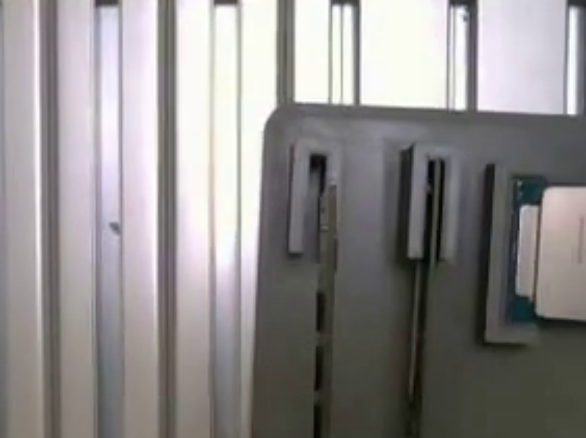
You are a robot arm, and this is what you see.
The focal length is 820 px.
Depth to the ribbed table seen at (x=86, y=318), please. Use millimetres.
275 millimeters
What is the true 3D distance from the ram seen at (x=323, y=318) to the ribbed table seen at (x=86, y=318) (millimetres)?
81 millimeters
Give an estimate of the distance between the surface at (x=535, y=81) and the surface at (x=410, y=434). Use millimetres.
125 millimeters
